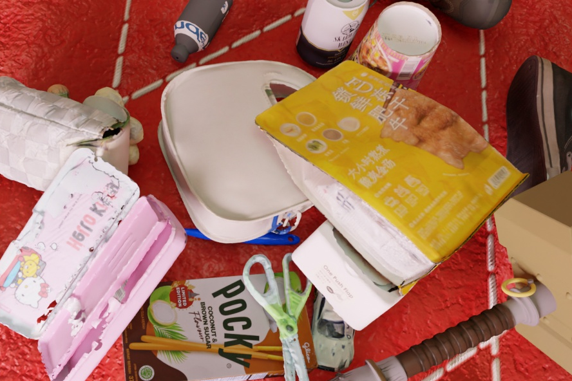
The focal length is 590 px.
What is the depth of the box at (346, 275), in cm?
59.5
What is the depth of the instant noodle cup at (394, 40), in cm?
67.0
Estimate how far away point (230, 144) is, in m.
0.594
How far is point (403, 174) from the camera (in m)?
0.546
